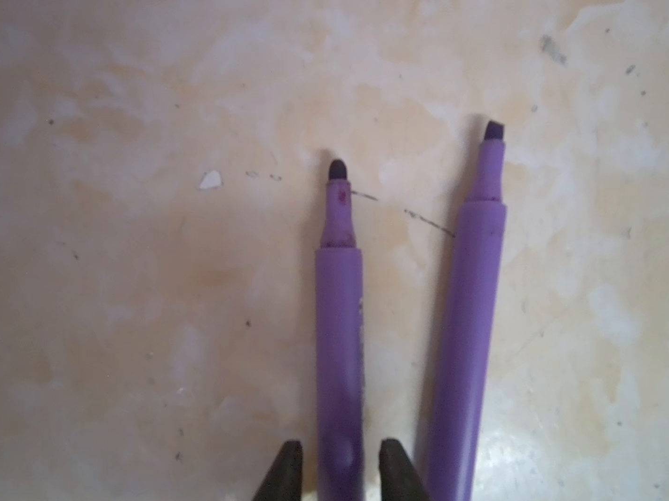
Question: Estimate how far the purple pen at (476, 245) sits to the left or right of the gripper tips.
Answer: right by 4.3 cm

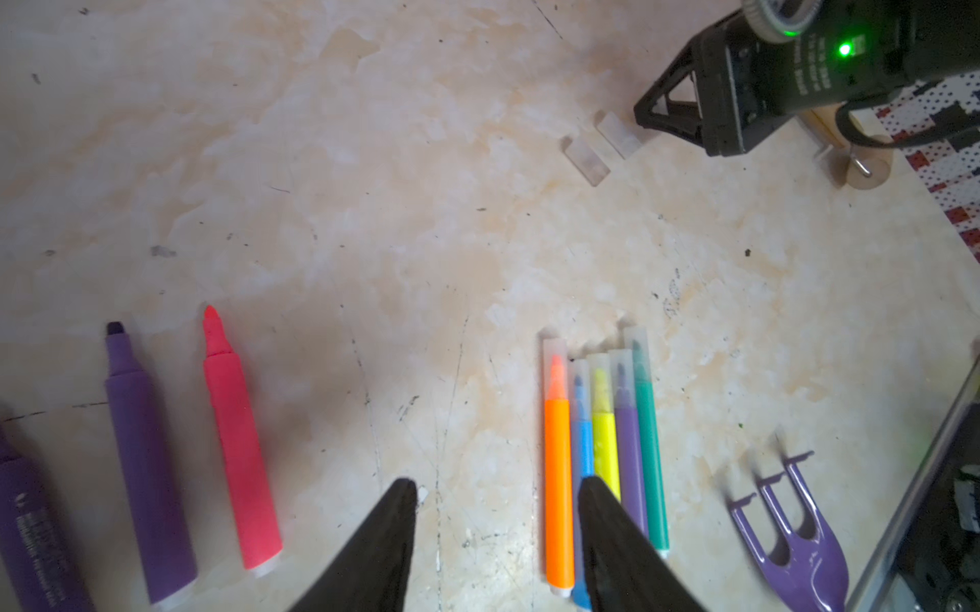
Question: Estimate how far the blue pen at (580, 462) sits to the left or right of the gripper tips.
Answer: right by 5.0 cm

